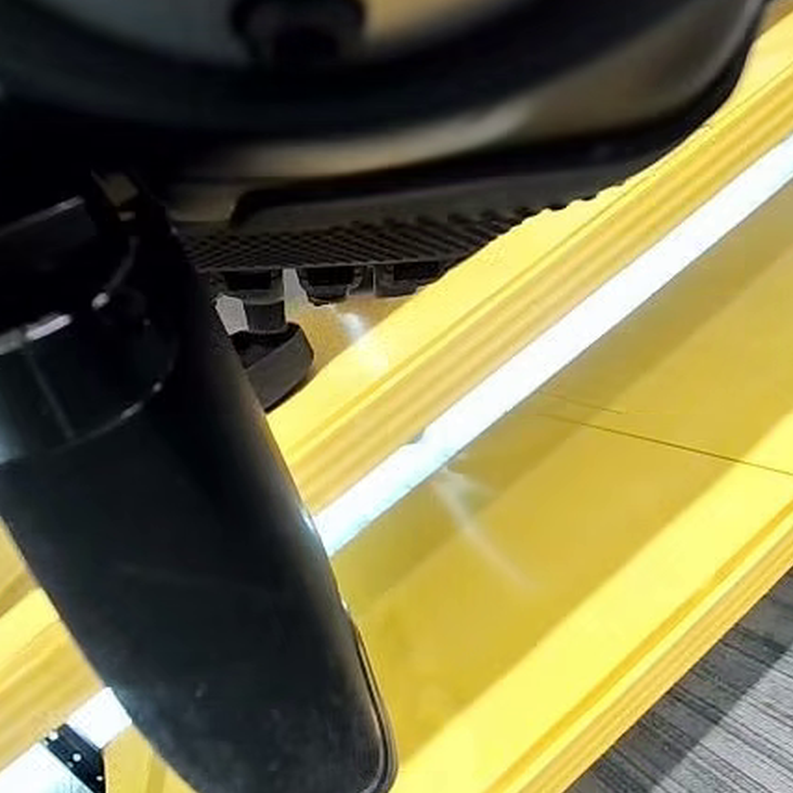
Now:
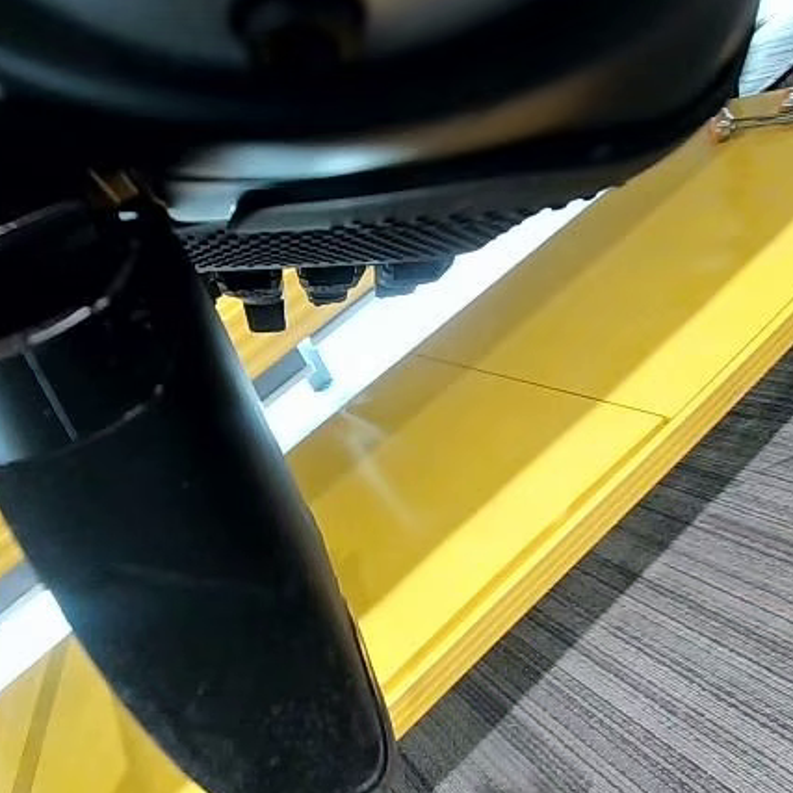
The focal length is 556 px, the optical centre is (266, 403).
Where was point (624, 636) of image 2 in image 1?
[776, 714]
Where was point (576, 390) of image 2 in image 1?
[710, 450]
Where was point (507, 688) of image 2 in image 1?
[648, 768]
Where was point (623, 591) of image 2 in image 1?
[770, 665]
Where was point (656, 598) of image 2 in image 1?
out of view
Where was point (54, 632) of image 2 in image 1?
hidden
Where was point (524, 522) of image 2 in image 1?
[666, 591]
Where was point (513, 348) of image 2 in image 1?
[630, 405]
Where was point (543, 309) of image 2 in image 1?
[658, 364]
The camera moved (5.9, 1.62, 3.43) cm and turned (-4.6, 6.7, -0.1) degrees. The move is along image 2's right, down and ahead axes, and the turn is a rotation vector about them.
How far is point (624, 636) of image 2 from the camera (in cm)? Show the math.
Match in image 1: (776, 714)
Lens distortion: too large to triangulate
Depth ≈ 57.8 cm
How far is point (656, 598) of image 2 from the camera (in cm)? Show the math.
Match in image 1: out of view, so can't triangulate
Depth ≈ 58.7 cm
